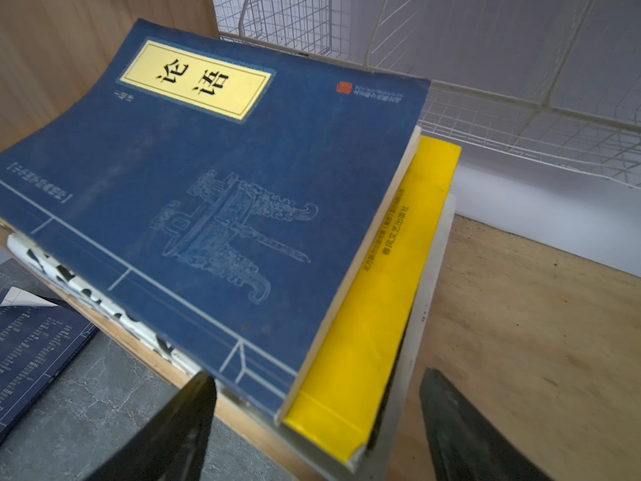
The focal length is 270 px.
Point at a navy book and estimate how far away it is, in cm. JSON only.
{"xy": [207, 187], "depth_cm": 11.8}
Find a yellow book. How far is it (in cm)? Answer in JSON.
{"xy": [357, 353], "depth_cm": 8.5}
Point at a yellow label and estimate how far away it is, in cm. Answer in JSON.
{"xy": [218, 85], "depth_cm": 14.5}
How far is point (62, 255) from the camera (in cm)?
10.8
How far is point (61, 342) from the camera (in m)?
0.349
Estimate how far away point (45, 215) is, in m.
0.119
